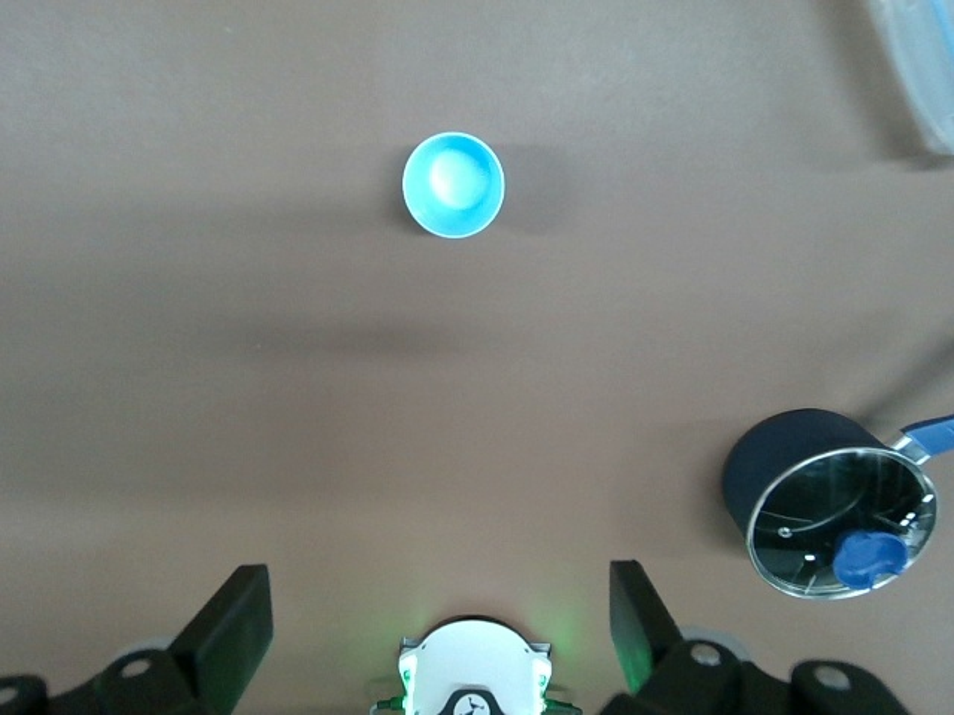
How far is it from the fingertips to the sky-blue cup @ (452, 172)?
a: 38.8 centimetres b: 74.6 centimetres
a
